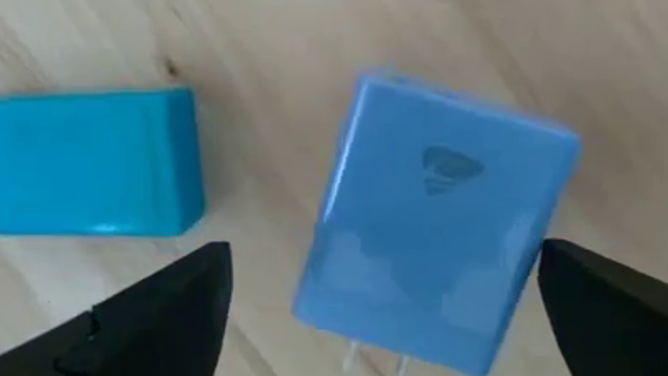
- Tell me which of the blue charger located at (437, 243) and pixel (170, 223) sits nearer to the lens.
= blue charger located at (437, 243)
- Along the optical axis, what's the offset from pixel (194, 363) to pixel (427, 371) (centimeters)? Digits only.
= 5.9
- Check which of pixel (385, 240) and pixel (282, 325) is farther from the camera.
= pixel (282, 325)
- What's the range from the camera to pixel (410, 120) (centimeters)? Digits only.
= 9.8
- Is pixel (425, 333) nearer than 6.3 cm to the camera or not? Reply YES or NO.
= NO
